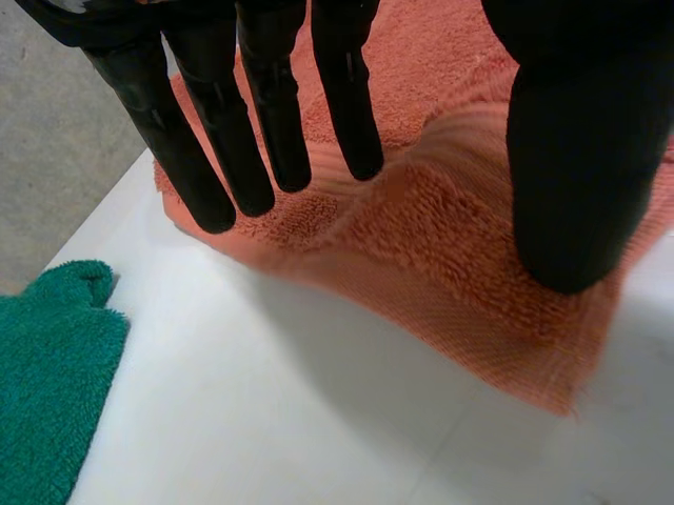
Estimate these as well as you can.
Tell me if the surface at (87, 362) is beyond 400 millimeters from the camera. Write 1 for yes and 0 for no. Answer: 0
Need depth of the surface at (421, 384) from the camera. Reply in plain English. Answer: 127 millimeters or so.
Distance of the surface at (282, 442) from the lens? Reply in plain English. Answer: Depth: 136 millimeters.
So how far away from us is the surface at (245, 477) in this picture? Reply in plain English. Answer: It's about 135 millimeters away.
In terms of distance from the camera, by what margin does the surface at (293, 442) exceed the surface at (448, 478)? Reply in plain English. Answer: 26 millimeters farther.
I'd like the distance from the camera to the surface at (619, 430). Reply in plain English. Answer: Roughly 99 millimeters from the viewpoint.
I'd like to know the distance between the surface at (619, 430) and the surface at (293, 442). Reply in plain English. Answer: Somewhere around 92 millimeters.
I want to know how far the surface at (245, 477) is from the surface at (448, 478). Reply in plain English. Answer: About 66 millimeters.
